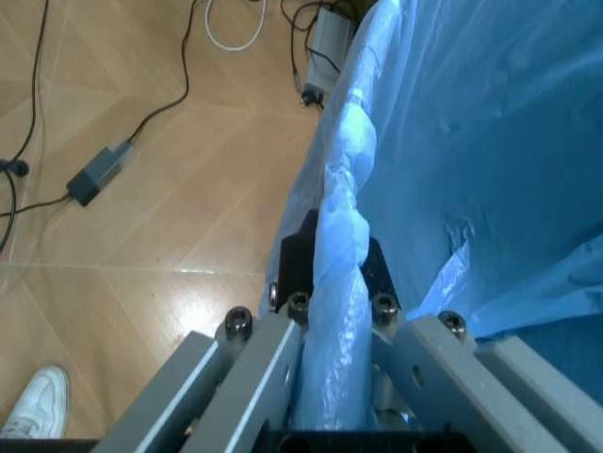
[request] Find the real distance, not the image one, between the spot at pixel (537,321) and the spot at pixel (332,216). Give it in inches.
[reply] 7.2 in.
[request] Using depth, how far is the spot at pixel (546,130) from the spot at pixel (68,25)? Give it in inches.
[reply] 47.5 in.
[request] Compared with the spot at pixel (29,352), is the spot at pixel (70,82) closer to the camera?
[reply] No.
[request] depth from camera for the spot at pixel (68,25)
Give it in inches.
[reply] 36.2 in.
